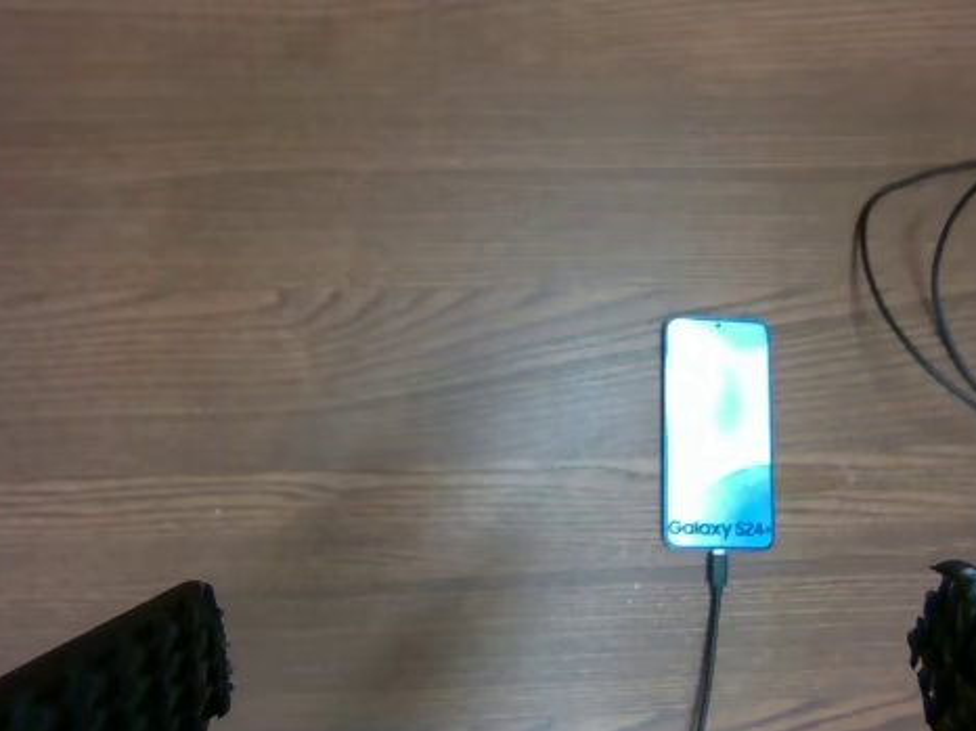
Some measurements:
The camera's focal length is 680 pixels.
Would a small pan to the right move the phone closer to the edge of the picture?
no

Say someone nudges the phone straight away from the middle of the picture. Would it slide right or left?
right

